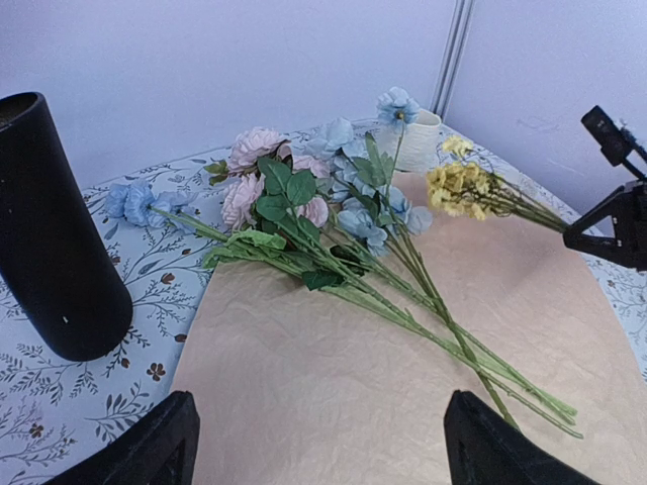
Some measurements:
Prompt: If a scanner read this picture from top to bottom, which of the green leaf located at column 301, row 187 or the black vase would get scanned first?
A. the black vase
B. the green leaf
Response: B

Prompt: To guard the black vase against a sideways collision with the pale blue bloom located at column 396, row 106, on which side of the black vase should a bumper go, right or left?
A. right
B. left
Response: A

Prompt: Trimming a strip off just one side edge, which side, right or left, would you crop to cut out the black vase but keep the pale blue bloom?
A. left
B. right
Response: A

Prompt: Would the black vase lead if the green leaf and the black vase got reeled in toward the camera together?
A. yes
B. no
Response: A

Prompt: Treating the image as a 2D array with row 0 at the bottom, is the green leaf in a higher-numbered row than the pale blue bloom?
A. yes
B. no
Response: B

